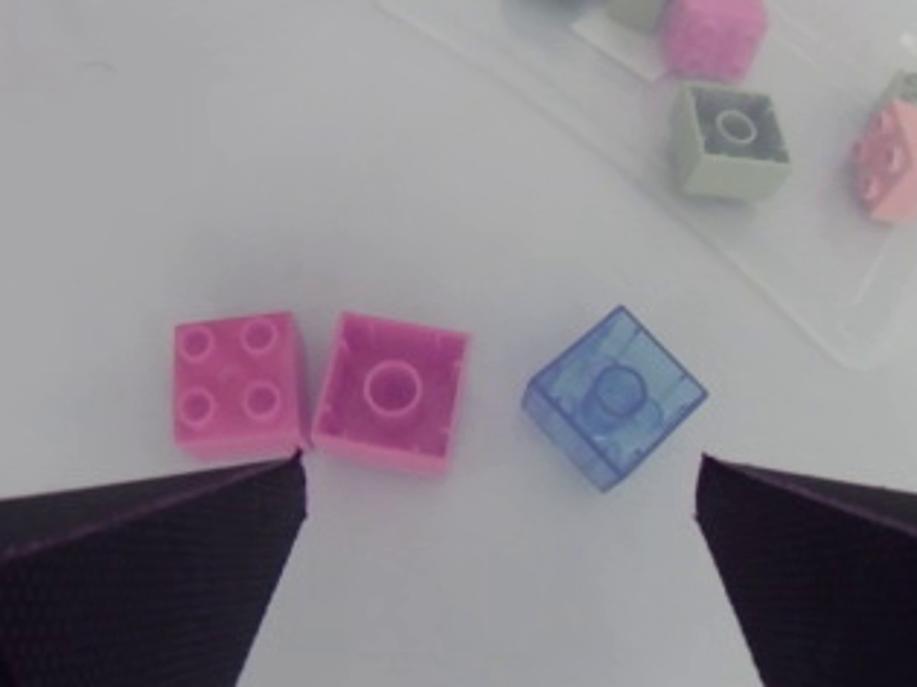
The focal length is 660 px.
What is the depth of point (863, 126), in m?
0.24
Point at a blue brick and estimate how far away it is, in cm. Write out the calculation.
Position in the image: (609, 397)
Opposite edges: (569, 353), (657, 446)
Size in the image = sqrt((657 - 569)**2 + (446 - 353)**2) = 128 px
True size ~ 3.0 cm
Depth = focal length * true size / size in the image = 660 * 3.0 / 128 = 15.5 cm
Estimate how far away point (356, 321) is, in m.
0.15
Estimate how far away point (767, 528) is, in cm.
8.0
